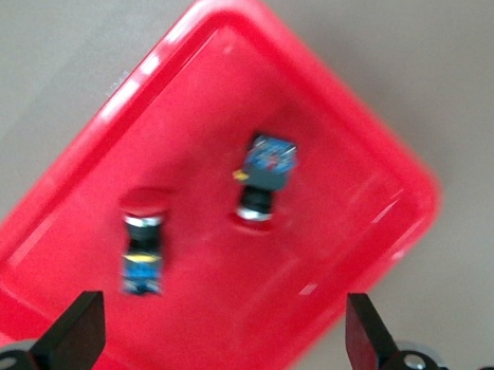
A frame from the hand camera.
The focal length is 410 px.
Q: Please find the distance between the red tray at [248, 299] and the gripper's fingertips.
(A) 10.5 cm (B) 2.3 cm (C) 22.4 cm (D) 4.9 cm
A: C
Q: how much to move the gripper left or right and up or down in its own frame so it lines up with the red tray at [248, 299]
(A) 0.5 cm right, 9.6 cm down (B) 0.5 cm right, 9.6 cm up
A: A
